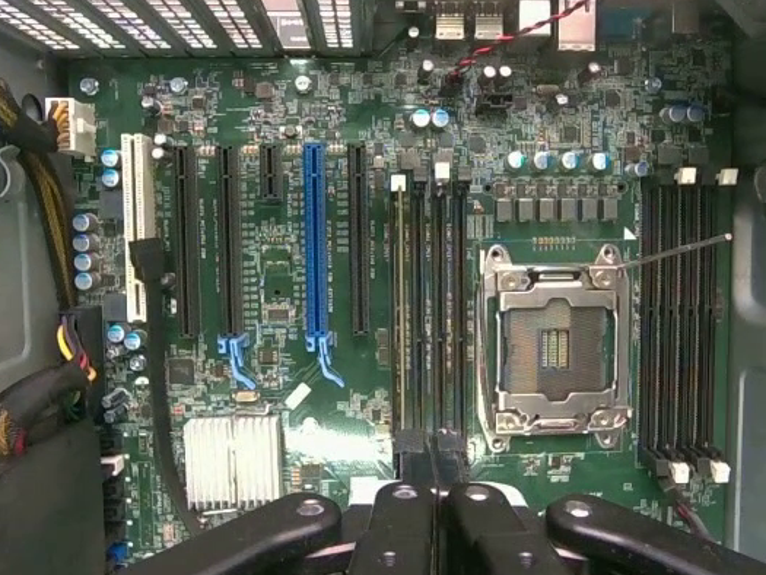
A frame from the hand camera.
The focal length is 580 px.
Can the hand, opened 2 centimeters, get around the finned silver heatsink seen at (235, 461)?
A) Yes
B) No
B
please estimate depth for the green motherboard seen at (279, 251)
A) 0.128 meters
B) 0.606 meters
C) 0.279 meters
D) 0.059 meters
C
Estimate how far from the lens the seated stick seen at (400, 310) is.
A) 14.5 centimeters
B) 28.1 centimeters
B
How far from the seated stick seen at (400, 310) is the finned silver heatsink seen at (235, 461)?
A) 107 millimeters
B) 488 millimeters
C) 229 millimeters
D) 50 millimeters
A
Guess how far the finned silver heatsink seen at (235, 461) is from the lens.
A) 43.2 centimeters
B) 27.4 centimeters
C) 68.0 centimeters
B
